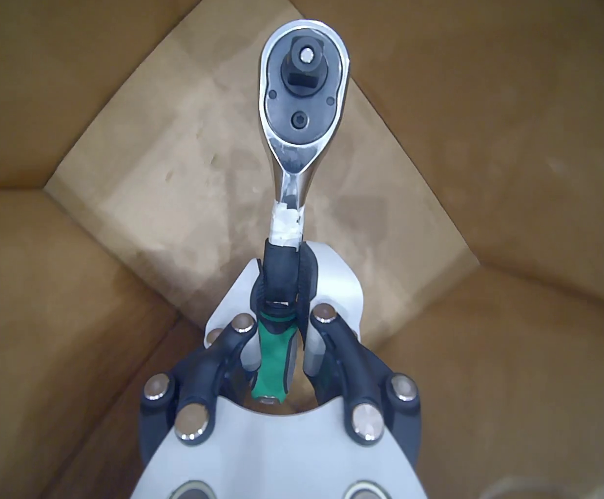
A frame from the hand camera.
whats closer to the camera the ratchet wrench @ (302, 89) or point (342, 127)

The ratchet wrench @ (302, 89).

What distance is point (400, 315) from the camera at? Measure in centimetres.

Around 21.6 cm.

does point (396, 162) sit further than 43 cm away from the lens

no

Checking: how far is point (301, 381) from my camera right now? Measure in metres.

Point (301, 381) sits about 0.223 m away.

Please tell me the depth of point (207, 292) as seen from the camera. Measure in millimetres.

Roughly 190 mm from the viewpoint.

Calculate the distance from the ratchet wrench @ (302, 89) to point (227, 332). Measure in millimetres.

approx 92 mm

